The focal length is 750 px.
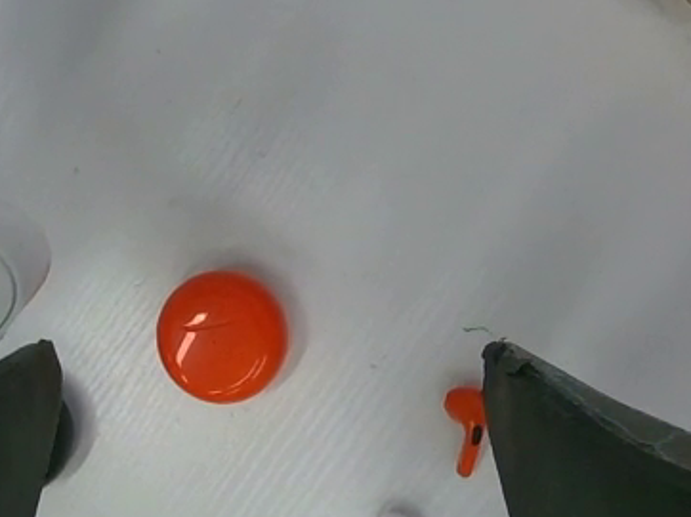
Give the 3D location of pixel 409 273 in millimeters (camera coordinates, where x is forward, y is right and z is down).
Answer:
(275, 23, 6)

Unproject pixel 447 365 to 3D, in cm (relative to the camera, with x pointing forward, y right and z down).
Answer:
(27.4, 3.7, 3.9)

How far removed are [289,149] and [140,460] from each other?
0.14 meters

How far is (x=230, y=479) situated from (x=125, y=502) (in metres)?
0.04

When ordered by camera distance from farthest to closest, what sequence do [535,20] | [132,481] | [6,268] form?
[132,481]
[535,20]
[6,268]

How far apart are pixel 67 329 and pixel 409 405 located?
0.454ft

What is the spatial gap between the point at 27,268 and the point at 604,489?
3.59 inches

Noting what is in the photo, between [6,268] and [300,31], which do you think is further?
[300,31]

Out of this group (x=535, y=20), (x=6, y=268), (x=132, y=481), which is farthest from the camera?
(x=132, y=481)

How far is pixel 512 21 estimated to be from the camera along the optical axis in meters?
0.27

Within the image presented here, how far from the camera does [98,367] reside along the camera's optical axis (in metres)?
0.29

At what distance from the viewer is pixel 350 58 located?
10.87 inches

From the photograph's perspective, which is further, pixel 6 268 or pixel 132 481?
pixel 132 481

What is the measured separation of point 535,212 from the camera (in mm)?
269

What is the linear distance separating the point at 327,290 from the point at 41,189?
123mm

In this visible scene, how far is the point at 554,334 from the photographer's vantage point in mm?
269

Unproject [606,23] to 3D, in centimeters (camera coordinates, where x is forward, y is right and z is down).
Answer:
(26.5, 8.9, -8.1)

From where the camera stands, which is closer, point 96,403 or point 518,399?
point 518,399

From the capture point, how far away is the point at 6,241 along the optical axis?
0.11m

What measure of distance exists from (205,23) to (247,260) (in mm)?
92

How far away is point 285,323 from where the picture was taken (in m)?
0.28

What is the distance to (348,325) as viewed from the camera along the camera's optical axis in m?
0.28

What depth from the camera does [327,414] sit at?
0.28 m
